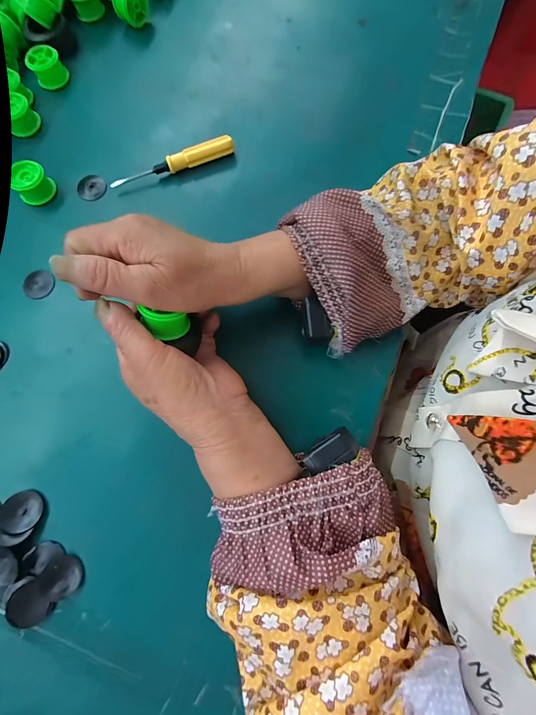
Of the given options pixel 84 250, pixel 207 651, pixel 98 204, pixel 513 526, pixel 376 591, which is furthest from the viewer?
pixel 98 204

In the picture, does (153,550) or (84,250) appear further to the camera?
(153,550)

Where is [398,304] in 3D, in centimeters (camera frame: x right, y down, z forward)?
(9.9, -4.0, 23.2)

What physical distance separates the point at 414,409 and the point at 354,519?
0.136 meters

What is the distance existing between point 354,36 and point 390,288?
32.8 centimetres

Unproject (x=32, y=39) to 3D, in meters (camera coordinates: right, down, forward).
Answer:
(-0.255, -0.344, 0.330)

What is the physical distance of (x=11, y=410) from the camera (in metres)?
0.254

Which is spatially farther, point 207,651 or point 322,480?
point 207,651

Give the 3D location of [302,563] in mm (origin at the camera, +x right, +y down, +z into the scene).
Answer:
(17, 105, 155)

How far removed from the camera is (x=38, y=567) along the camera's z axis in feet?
0.738

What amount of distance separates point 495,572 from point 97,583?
25.5 centimetres

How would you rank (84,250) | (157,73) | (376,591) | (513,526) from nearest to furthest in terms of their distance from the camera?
1. (513,526)
2. (376,591)
3. (84,250)
4. (157,73)

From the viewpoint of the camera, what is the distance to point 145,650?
0.703 feet

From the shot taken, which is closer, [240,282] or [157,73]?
[240,282]

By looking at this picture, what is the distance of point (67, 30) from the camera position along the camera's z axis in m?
0.340

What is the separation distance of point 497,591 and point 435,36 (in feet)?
1.651

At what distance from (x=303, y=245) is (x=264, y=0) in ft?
1.233

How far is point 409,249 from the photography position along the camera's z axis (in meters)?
0.206

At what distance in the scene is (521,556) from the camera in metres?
0.135

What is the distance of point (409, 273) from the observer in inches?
8.44

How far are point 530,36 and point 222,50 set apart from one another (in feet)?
3.517

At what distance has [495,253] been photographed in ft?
0.613

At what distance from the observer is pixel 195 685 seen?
0.207 m
